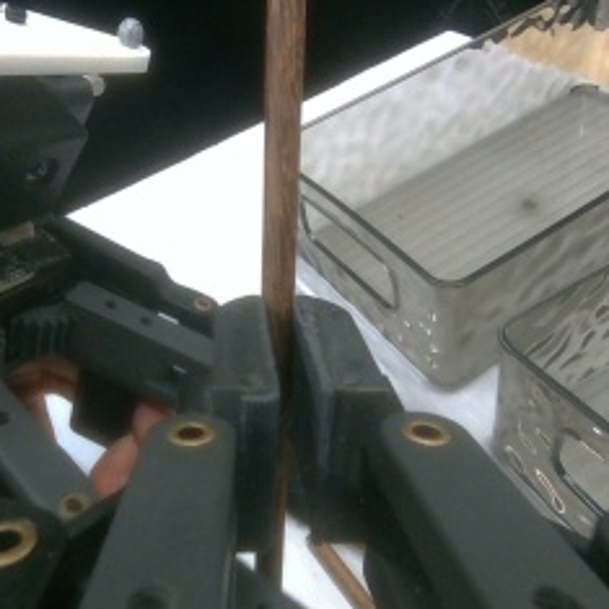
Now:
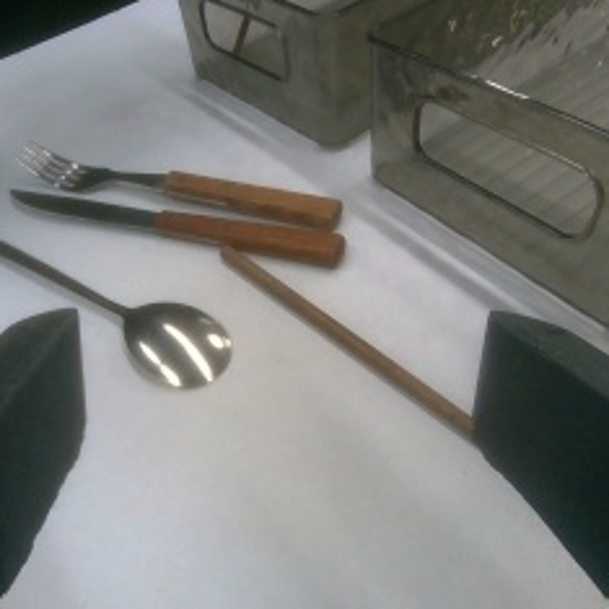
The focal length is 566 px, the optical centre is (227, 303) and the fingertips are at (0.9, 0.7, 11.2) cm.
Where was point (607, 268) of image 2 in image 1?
out of view
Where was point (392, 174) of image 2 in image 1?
[520, 459]
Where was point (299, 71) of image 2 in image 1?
[410, 309]
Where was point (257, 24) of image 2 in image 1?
[364, 250]
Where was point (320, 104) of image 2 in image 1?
[434, 347]
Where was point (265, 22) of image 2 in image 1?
[373, 252]
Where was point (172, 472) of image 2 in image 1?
out of view
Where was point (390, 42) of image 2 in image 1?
[527, 356]
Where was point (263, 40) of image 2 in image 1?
[368, 263]
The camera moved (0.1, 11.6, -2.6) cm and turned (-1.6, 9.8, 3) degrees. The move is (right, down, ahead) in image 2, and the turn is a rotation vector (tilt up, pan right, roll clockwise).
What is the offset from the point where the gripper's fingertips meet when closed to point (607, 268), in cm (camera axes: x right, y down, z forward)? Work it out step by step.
In image 1: out of view, so can't triangulate
Estimated depth: about 19.9 cm
Right of the camera = (x - centre x) * depth / focal length = (607 - 227) * 19.9 / 566 = 13.4 cm
Down from the camera = (y - centre y) * depth / focal length = (268 - 303) * 19.9 / 566 = -1.2 cm
Offset = (right, down, depth) - fingertips = (13.4, -1.2, 19.9) - (0.9, 0.7, 11.2) = (12.5, -1.9, 8.7) cm
Between the fingers? no
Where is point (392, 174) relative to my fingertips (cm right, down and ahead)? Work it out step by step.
In image 1: (520, 459)
Lens distortion: small
With the camera's turn undone = (520, 459) rotated by (1.6, -9.8, -3) degrees = (411, 420)
Parallax in y = 420 - 174 = 246 px
Pixels from centre = 420 - 303 = 117 px
Depth = (focal length * move down - pixels from centre * move ahead) / parallax = (566 * 11.6 - 117 * (-2.6)) / 246 = (6565.6 - (-304.2)) / 246 = 6869.8 / 246 = 27.9 cm
Right of the camera = (x - centre x) * depth / focal length = (392 - 227) * 27.9 / 566 = 8.1 cm
Down from the camera = (y - centre y) * depth / focal length = (174 - 303) * 27.9 / 566 = -6.4 cm
Offset = (right, down, depth) - fingertips = (8.1, -6.4, 27.9) - (0.9, 0.7, 11.2) = (7.2, -7.1, 16.7) cm
Between the fingers? no
